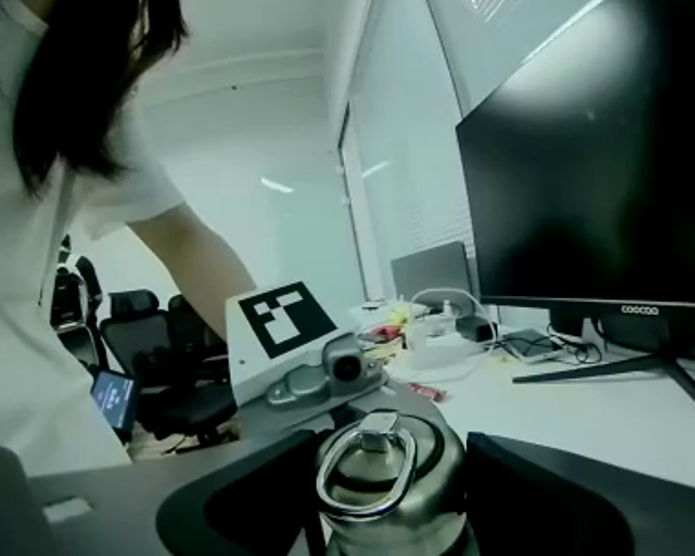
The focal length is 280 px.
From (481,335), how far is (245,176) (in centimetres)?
298.9

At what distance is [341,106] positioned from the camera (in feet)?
7.119

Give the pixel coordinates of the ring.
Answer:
(363, 467)

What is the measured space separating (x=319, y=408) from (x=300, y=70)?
3633 mm

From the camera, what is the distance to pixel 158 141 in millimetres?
2829

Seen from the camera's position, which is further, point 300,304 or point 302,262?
point 302,262

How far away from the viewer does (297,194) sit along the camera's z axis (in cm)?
285.9

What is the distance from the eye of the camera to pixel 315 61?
2.768m

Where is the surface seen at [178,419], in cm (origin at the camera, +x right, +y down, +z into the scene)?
(-81.2, 63.7, 112.0)

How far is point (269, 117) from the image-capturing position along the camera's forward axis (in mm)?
2876

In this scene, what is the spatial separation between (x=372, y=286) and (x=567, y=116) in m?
2.168

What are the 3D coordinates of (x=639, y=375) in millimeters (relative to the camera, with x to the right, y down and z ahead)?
(367, 120, 219)

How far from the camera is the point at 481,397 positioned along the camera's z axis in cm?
32.0

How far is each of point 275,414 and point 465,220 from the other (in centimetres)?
79.1

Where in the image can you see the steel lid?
(388,523)

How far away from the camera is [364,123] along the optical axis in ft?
5.553

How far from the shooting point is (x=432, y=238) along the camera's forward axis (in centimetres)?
102.8

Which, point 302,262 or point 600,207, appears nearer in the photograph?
point 600,207

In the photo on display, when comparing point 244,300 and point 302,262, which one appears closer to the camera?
point 244,300
